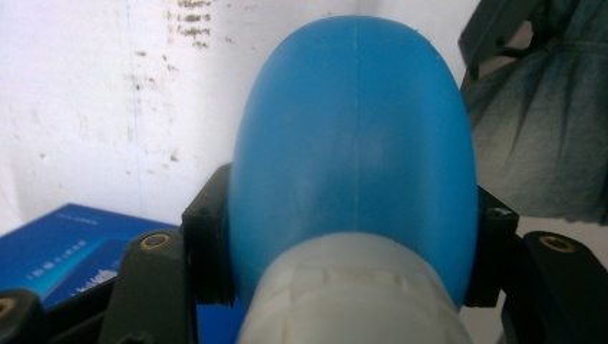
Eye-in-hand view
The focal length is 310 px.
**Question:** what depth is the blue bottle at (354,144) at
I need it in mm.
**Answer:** approximately 69 mm

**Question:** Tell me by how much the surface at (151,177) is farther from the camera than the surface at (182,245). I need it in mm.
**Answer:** approximately 262 mm

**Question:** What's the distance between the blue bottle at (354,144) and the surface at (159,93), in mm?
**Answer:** approximately 284 mm

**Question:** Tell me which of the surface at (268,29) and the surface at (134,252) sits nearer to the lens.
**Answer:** the surface at (134,252)

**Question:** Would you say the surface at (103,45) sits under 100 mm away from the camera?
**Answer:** no

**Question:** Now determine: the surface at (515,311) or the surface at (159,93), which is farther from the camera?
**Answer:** the surface at (159,93)

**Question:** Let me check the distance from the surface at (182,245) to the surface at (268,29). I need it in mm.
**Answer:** approximately 240 mm

